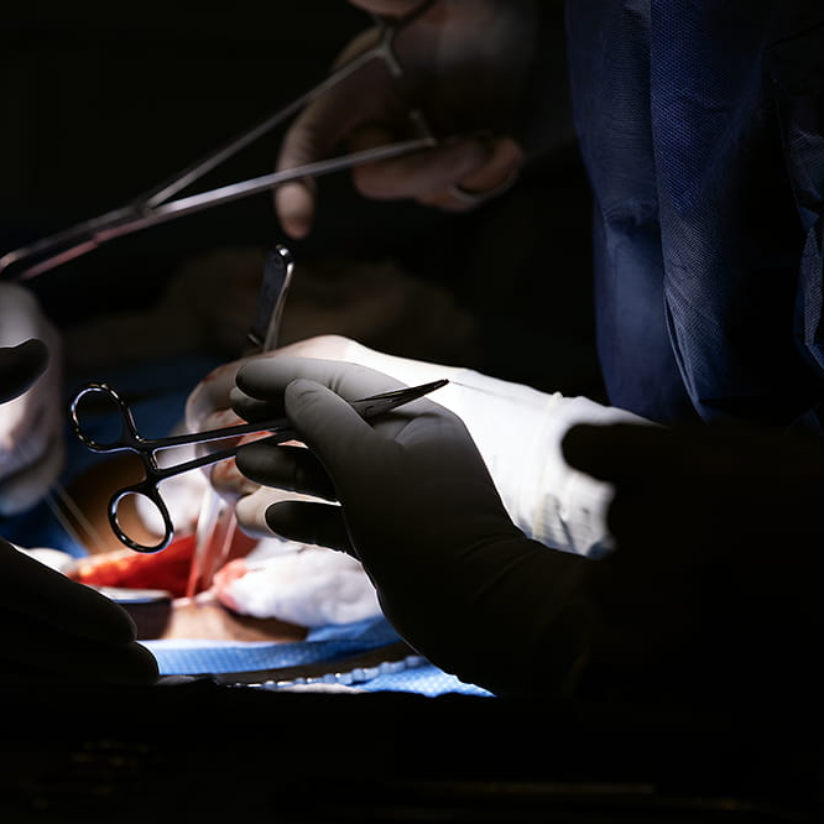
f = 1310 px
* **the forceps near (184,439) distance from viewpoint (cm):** 50.3
